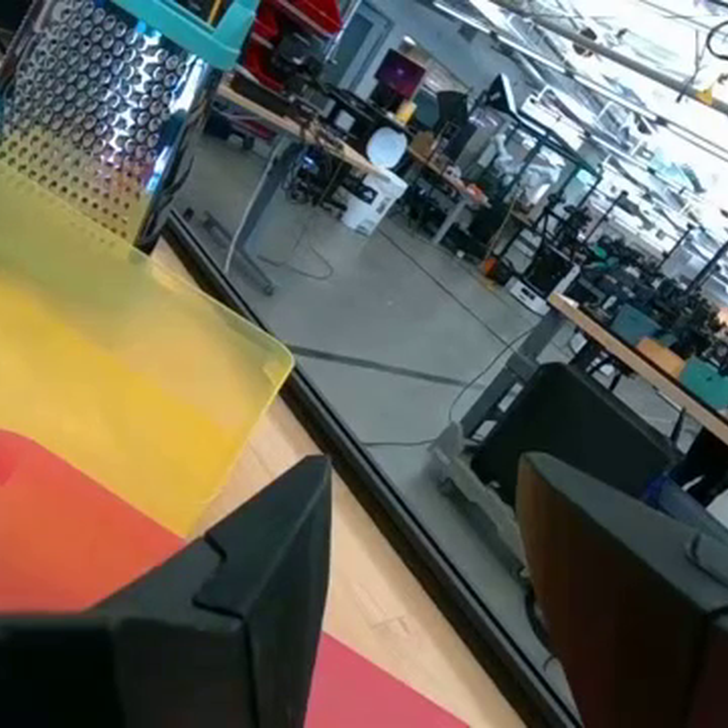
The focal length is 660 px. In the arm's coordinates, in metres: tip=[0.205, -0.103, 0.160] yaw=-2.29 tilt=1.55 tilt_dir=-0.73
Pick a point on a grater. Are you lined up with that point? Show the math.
Grater: at (94, 112)
Spot straight below the gripper: below the image
Offset right in the image ≈ -0.181 m
Offset up in the image ≈ 0.346 m
Image right, in the arm's axes = (cos(yaw), sin(yaw)) = (cos(-2.29), sin(-2.29)) = (-0.659, -0.752)
Image up, in the arm's axes = (-sin(yaw), cos(yaw)) = (0.752, -0.659)
Move = offset right × image right + offset up × image up = -0.181 × (-0.659, -0.752) + 0.346 × (0.752, -0.659) = (0.379, -0.092) m
Target = tip + move = (0.205, -0.103) + (0.379, -0.092) = (0.584, -0.195) m
Length of the move = √(0.379² + (-0.092)²) = 0.390 m
Lined up (within 0.02 m)? 0.390 ≥ 0.02, so no
